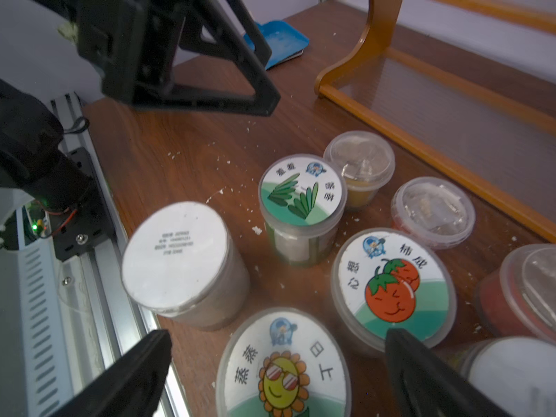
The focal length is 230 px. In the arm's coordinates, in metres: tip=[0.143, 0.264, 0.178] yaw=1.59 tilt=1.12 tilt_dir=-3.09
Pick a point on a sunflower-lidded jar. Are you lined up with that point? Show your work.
Sunflower-lidded jar: pixel (281, 364)
Spot straight below the gripper: (275, 363)
Error right in the image ≈ 0.004 m
Error up in the image ≈ 0.000 m
Image right, in the arm's axes = (cos(yaw), sin(yaw)) = (cos(1.59), sin(1.59)) = (-0.019, 1.000)
Image up, in the arm's axes = (-sin(yaw), cos(yaw)) = (-1.000, -0.019)
Move = error right × image right + error up × image up = 0.004 × (-0.019, 1.000) + 0.000 × (-1.000, -0.019) = (0.000, 0.004) m
Goal = tip + move = (0.143, 0.264) + (0.000, 0.004) = (0.143, 0.268) m
Distance to move = √(0.000² + 0.004²) = 0.004 m
Lined up (within 0.02 m)? 0.004 < 0.02, so yes
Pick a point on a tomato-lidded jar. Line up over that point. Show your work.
Tomato-lidded jar: pixel (393, 285)
Spot straight below the gripper: (275, 363)
Error right in the image ≈ 0.086 m
Error up in the image ≈ 0.046 m
Image right, in the arm's axes = (cos(yaw), sin(yaw)) = (cos(1.59), sin(1.59)) = (-0.019, 1.000)
Image up, in the arm's axes = (-sin(yaw), cos(yaw)) = (-1.000, -0.019)
Move = error right × image right + error up × image up = 0.086 × (-0.019, 1.000) + 0.046 × (-1.000, -0.019) = (-0.048, 0.085) m
Goal = tip + move = (0.143, 0.264) + (-0.048, 0.085) = (0.095, 0.349) m
Distance to move = √((-0.048)² + 0.085²) = 0.098 m
Already lined up (within 0.02 m)? 0.098 ≥ 0.02, so no
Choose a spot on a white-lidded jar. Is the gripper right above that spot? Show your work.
White-lidded jar: pixel (176, 256)
Spot straight below the gripper: (275, 363)
Error right in the image ≈ -0.072 m
Error up in the image ≈ 0.060 m
Image right, in the arm's axes = (cos(yaw), sin(yaw)) = (cos(1.59), sin(1.59)) = (-0.019, 1.000)
Image up, in the arm's axes = (-sin(yaw), cos(yaw)) = (-1.000, -0.019)
Move = error right × image right + error up × image up = -0.072 × (-0.019, 1.000) + 0.060 × (-1.000, -0.019) = (-0.059, -0.073) m
Goal = tip + move = (0.143, 0.264) + (-0.059, -0.073) = (0.084, 0.191) m
Distance to move = √((-0.059)² + (-0.073)²) = 0.094 m
Lined up (within 0.02 m)? 0.094 ≥ 0.02, so no
